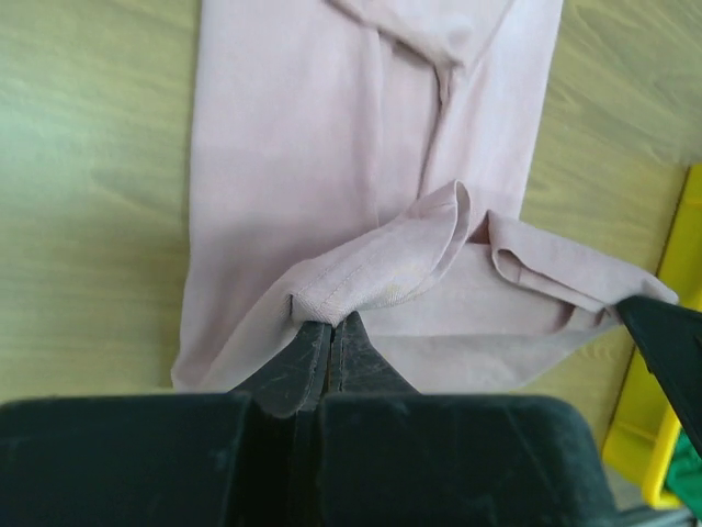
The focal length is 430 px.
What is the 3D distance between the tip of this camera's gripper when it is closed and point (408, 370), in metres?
0.090

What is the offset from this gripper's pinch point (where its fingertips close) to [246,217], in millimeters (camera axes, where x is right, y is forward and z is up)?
(-53, 85, 44)

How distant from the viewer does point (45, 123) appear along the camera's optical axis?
0.185 m

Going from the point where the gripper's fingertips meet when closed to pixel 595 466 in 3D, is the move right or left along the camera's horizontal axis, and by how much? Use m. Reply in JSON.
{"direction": "right", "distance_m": 0.024}

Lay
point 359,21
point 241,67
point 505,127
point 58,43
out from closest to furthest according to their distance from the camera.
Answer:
point 58,43 < point 241,67 < point 359,21 < point 505,127

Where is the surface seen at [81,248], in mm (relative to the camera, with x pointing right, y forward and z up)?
(-127, 199, 10)

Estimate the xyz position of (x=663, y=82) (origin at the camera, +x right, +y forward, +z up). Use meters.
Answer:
(0.305, 0.420, 0.184)

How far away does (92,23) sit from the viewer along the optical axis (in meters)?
0.188

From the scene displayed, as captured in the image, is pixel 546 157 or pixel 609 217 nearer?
pixel 546 157

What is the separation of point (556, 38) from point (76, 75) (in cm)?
33.4

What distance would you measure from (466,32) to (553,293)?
0.609ft

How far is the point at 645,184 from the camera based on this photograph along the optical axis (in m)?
0.431

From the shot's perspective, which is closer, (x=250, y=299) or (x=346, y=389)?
(x=346, y=389)

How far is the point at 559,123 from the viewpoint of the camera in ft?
1.155

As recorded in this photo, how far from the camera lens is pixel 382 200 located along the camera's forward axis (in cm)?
27.6

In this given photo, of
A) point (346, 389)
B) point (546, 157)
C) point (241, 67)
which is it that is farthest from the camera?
point (546, 157)

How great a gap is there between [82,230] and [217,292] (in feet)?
0.229

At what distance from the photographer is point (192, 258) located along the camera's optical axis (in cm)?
22.4

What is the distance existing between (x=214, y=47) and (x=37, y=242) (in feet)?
0.408

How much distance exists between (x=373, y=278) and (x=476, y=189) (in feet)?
0.652

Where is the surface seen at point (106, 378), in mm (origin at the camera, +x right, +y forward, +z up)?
(-123, 212, -54)

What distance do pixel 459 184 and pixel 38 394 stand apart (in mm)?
220

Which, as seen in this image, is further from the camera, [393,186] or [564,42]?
[564,42]

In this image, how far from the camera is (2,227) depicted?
0.183 meters

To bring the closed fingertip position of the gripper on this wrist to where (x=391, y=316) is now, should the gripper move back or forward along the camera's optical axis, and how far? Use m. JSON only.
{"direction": "forward", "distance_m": 0.049}

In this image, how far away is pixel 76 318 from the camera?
202 millimetres

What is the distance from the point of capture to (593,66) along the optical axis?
36.3cm
